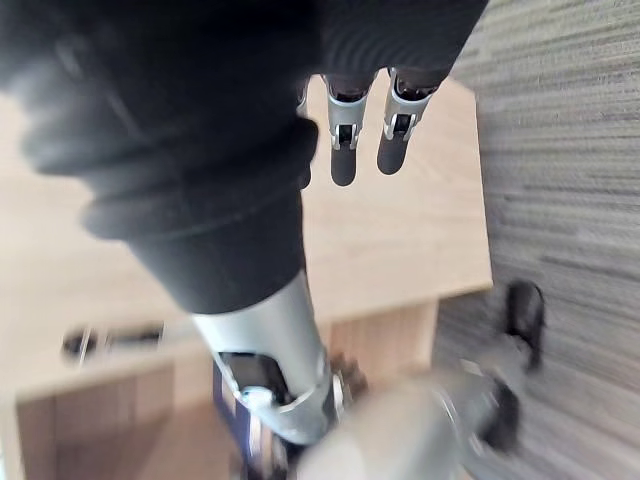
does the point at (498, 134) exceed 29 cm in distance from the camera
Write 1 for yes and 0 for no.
1
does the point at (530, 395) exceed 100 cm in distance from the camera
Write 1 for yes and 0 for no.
0
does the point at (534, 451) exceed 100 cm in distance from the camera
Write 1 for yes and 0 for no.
0
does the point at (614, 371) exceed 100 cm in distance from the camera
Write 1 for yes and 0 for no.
0
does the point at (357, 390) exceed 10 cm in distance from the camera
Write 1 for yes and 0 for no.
1
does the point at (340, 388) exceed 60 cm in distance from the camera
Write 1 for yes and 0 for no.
0
